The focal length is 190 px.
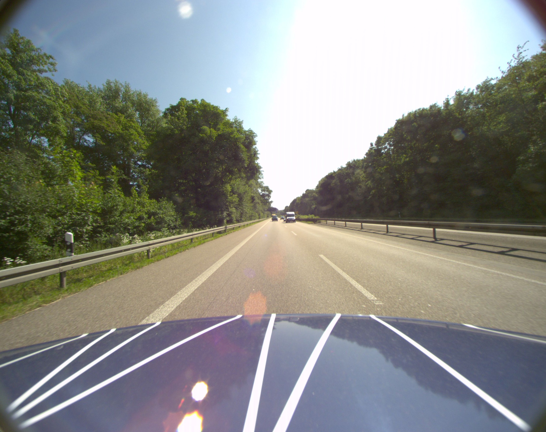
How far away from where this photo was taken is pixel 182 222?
14.0m

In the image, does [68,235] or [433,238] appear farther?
[433,238]

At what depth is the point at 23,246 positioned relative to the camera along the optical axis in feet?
16.4

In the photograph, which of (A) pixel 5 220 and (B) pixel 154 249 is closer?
(A) pixel 5 220

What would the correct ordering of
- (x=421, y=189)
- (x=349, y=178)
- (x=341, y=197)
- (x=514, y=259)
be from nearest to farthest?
1. (x=514, y=259)
2. (x=421, y=189)
3. (x=349, y=178)
4. (x=341, y=197)

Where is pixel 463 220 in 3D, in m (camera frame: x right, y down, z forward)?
(20.49, 0.22, 20.75)

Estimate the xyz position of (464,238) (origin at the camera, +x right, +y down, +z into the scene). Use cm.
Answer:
(913, 96, 921)

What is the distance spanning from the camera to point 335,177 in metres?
69.2

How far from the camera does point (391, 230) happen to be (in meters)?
14.4

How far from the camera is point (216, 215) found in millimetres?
20985

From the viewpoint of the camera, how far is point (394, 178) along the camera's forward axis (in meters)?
38.4

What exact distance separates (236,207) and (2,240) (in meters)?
28.1

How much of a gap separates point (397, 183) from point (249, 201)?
104 feet

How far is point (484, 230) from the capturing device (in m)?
6.91

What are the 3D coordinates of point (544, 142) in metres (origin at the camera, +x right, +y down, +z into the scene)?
(23.60, -6.58, 16.71)

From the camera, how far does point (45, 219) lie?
16.5 ft

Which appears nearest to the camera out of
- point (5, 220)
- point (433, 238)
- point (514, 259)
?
point (5, 220)

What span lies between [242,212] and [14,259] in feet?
96.9

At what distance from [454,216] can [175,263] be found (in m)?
31.6

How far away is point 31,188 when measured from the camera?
562cm

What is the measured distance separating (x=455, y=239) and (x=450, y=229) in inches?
64.2

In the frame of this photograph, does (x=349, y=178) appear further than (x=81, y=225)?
Yes

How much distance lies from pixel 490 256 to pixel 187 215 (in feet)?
52.2
